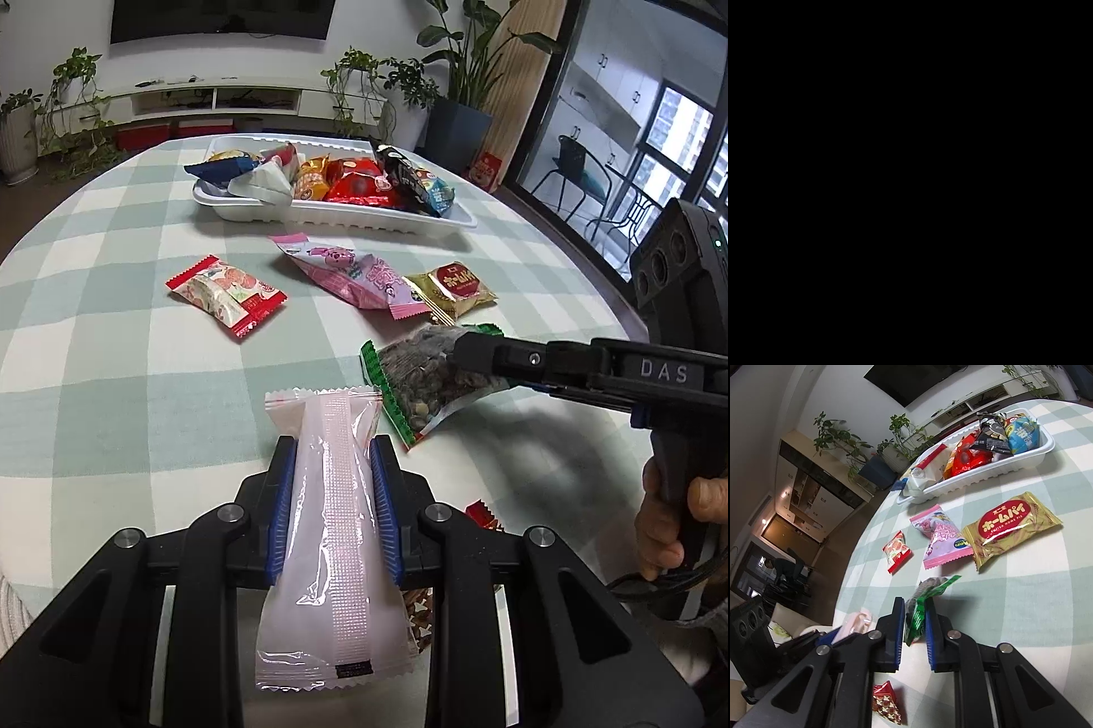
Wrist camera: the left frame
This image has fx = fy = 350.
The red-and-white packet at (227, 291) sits 20.8 cm from the camera.
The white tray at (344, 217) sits 31.1 cm from the camera.
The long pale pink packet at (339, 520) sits 8.7 cm from the camera.
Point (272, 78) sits 161.7 cm from the camera.
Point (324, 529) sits 8.4 cm from the camera.
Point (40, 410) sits 13.1 cm from the camera.
